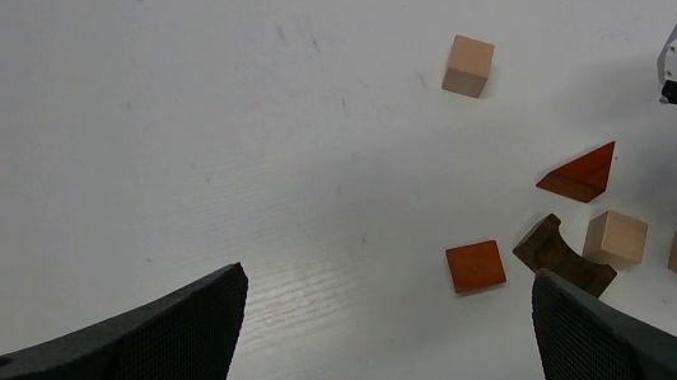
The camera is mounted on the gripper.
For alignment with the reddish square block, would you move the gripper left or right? right
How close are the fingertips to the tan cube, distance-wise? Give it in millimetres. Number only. 240
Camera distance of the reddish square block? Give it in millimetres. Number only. 333
